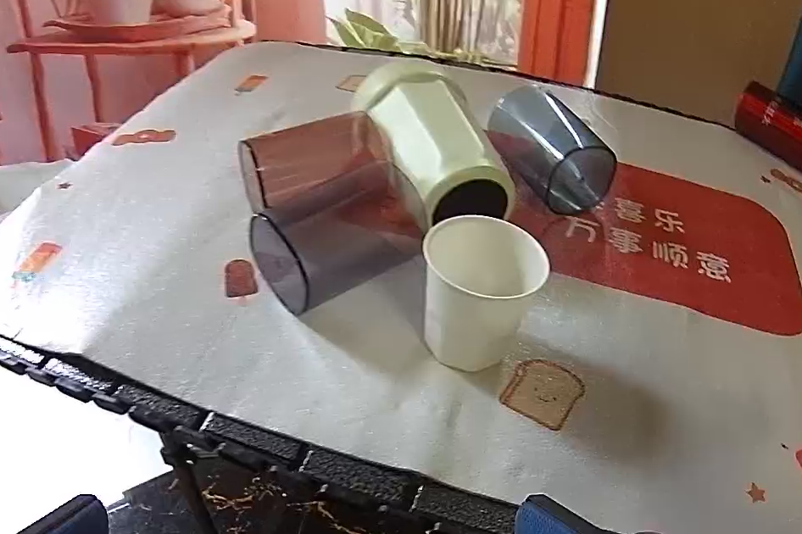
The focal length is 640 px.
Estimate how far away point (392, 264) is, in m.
0.409
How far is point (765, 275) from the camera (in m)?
0.392
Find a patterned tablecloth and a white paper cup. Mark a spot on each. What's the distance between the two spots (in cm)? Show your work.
Patterned tablecloth: pixel (659, 421), depth ~ 31.7 cm
White paper cup: pixel (481, 303), depth ~ 30.0 cm
Difference across the image ~ 12.9 cm
Depth difference = 31.7 - 30.0 = 1.7 cm
Straight-line distance = sqrt(difference across the image**2 + depth difference**2) = sqrt(12.9**2 + 1.7**2) = 13.0 cm
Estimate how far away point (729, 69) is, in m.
0.597
